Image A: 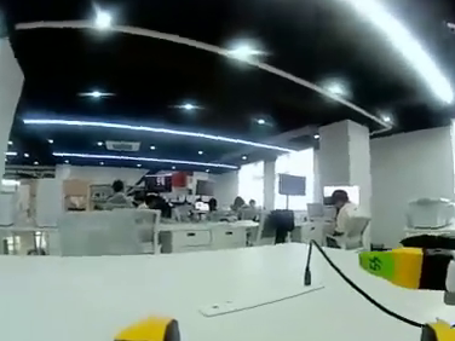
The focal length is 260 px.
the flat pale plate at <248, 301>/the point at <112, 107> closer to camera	the flat pale plate at <248, 301>
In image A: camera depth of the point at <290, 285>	0.53 m
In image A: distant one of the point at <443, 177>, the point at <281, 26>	the point at <443, 177>
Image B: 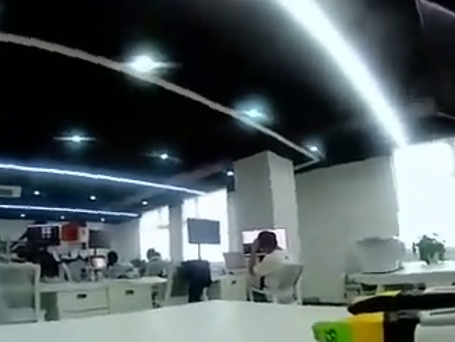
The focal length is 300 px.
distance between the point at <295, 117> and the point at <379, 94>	1.42 m
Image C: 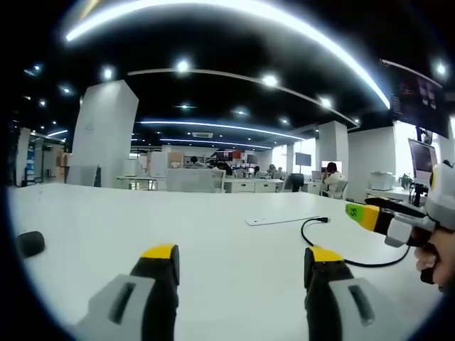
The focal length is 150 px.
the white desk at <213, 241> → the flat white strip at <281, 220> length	0.26 m
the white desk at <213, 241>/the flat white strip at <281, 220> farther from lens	the flat white strip
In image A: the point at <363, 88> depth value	3.56 m
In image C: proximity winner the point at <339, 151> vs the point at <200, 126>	the point at <339, 151>
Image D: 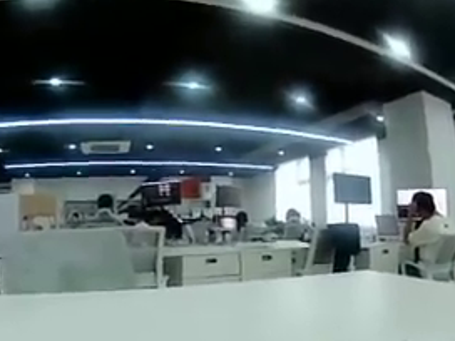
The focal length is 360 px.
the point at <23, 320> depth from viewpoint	0.51 m
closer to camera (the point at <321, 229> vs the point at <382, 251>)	the point at <321, 229>
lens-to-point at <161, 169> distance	5.70 m
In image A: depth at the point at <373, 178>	5.25 m
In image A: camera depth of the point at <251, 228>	2.89 m
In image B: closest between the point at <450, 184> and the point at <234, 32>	the point at <234, 32>
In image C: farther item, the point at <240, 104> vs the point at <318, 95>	the point at <240, 104>
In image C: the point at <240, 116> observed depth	4.79 m
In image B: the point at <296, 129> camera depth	4.44 m
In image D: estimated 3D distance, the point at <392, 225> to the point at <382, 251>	0.75 m
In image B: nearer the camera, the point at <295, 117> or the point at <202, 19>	the point at <202, 19>
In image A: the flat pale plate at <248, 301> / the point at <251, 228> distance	2.49 m
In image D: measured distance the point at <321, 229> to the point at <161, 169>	3.72 m
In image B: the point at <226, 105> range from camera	3.85 m
